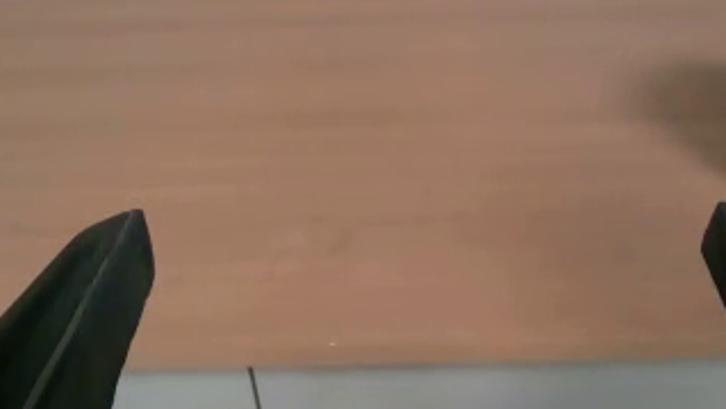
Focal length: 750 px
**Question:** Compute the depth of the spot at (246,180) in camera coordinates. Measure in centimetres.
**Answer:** about 55.3cm

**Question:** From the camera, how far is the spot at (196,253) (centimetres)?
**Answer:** about 48.3cm

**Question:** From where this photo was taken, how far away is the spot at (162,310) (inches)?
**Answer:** about 17.3in

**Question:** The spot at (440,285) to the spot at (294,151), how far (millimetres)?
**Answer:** about 191mm

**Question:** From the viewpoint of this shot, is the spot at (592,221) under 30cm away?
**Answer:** no

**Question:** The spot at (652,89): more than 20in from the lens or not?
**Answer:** yes

